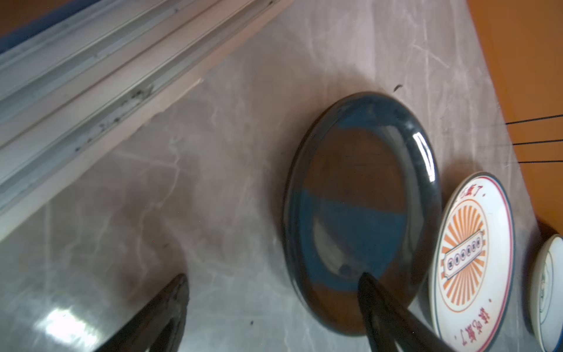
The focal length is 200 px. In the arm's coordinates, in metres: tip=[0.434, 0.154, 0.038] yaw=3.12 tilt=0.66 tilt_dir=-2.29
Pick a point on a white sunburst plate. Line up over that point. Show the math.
White sunburst plate: at (470, 284)
Going straight down, the gripper lands at: (257, 265)
Gap right in the image ~ 0.250 m
Gap up in the image ~ -0.064 m
Image right, in the arm's axes = (cos(yaw), sin(yaw)) = (cos(3.12), sin(3.12)) = (-1.000, 0.022)
Image up, in the arm's axes = (-sin(yaw), cos(yaw)) = (-0.022, -1.000)
Move = gap right * image right + gap up * image up = 0.250 * (-1.000, 0.022) + (-0.064) * (-0.022, -1.000) = (-0.249, 0.070) m
Goal = tip + move = (0.434, 0.154) + (-0.249, 0.070) = (0.185, 0.224) m
Distance to move = sqrt((-0.249)**2 + 0.070**2) = 0.259 m
Lined up before the move (within 0.02 m)? 0.259 >= 0.02, so no
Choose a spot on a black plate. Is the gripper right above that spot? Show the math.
Black plate: at (362, 206)
Going straight down, the gripper lands at: (257, 265)
Gap right in the image ~ 0.080 m
Gap up in the image ~ 0.028 m
Image right, in the arm's axes = (cos(yaw), sin(yaw)) = (cos(3.12), sin(3.12)) = (-1.000, 0.022)
Image up, in the arm's axes = (-sin(yaw), cos(yaw)) = (-0.022, -1.000)
Move = gap right * image right + gap up * image up = 0.080 * (-1.000, 0.022) + 0.028 * (-0.022, -1.000) = (-0.081, -0.026) m
Goal = tip + move = (0.434, 0.154) + (-0.081, -0.026) = (0.353, 0.128) m
Distance to move = sqrt((-0.081)**2 + (-0.026)**2) = 0.085 m
Lined up (within 0.02 m)? 0.085 >= 0.02, so no
